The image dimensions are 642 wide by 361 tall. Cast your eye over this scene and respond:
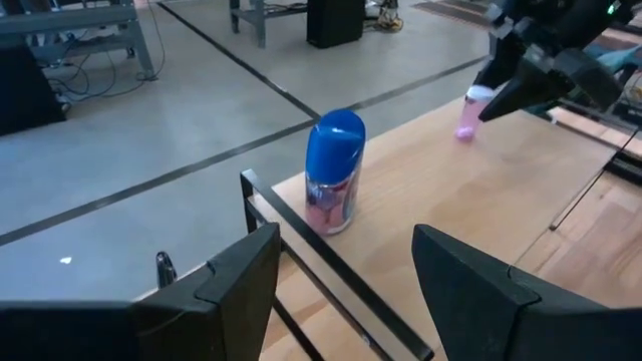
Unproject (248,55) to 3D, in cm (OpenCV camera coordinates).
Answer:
(-71.1, -121.4, 308.2)

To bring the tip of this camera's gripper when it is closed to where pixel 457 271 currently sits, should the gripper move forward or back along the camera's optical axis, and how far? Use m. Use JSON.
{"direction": "back", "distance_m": 0.030}

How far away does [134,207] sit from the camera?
159.9cm

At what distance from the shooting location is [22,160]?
182.2cm

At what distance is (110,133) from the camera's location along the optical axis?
2.046 m

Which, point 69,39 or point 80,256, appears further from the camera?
point 69,39

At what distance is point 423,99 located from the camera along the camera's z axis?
2584 millimetres

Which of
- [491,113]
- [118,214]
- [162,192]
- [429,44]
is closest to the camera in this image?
[491,113]

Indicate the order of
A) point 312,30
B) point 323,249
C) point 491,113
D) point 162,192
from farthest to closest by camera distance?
point 312,30
point 162,192
point 491,113
point 323,249

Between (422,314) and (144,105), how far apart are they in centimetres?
256.8

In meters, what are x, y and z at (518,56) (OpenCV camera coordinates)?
(0.203, -0.131, 0.334)

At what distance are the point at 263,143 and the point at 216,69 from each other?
121.6 cm

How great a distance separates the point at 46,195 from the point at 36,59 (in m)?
1.116

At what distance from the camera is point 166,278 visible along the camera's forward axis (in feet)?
1.224

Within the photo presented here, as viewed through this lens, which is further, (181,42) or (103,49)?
(181,42)

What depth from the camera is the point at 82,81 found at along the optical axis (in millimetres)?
2539

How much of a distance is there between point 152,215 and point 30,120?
50.04 inches

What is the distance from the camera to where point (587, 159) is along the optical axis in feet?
1.253

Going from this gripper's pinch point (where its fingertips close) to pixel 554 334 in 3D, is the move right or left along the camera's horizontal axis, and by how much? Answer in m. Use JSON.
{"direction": "right", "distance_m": 0.028}

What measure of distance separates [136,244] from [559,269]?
5.037 feet

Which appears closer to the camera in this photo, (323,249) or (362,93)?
(323,249)

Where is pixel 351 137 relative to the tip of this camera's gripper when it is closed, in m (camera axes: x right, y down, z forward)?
(0.010, -0.051, 0.119)

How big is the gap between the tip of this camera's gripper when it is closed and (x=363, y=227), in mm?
180

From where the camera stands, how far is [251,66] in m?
2.912

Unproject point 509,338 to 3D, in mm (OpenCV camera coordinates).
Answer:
(36, 30, 63)

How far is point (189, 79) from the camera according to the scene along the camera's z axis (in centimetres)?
266.2

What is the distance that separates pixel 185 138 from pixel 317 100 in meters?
1.005
